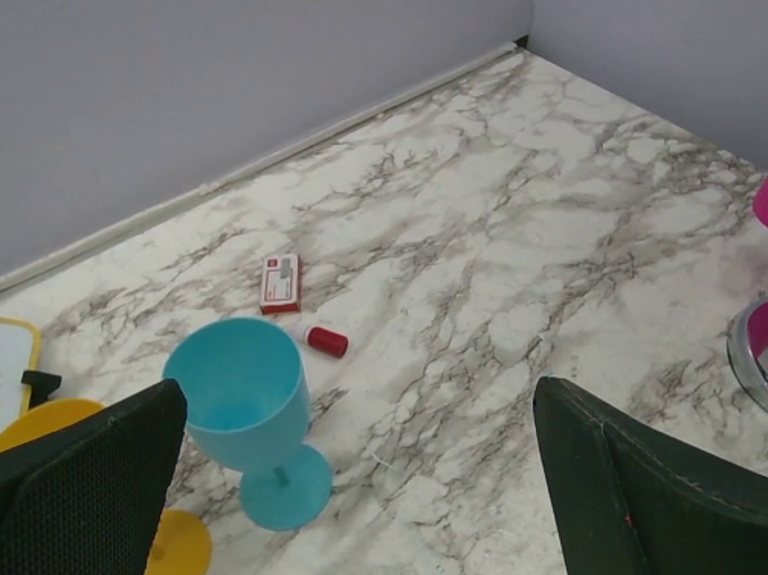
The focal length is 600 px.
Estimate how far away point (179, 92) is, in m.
0.656
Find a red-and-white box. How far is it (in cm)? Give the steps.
Location: (283, 270)
Endpoints: (261, 283), (300, 283)
Span in the image = 300 - 261 = 39 px
True span ~ 3.9 cm
Depth = focal length * true span / span in the image = 600 * 3.9 / 39 = 60.0 cm
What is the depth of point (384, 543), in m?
0.446
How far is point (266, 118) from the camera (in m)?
0.744
